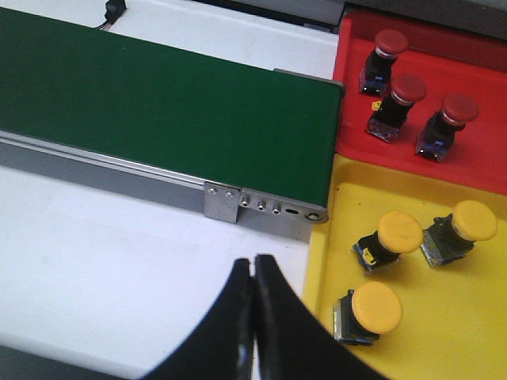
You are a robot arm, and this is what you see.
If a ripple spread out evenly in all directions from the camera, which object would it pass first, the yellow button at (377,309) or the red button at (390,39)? The yellow button.
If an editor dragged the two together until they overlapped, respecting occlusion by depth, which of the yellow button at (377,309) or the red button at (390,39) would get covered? The red button.
